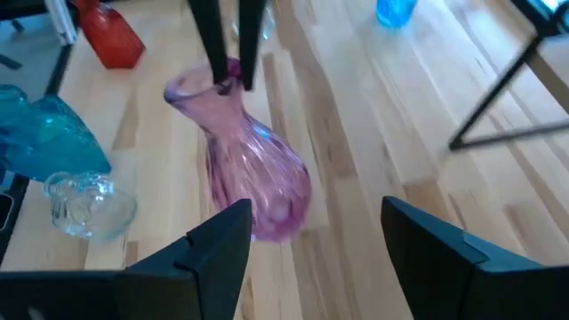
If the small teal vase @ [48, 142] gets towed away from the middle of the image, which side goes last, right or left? Right.
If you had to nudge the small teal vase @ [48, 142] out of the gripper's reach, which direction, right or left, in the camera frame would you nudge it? Left.
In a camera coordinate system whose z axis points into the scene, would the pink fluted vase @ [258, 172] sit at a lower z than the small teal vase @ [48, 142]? Yes.
